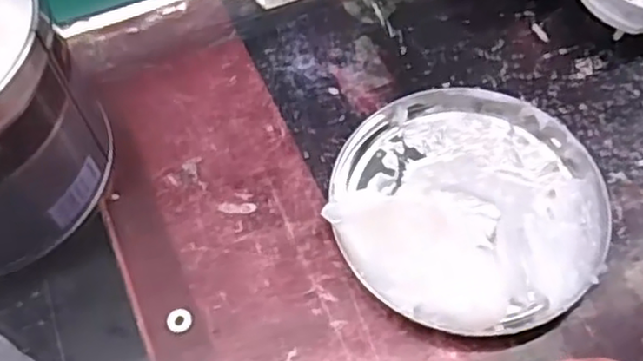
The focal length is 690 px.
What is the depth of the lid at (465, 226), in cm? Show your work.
Endpoints: (320, 213), (611, 213)
True span: about 13.8 cm
Apparent span = 611 - 320 = 291 px
Distance = focal length * true span / apparent span = 690 * 13.8 / 291 = 32.7 cm
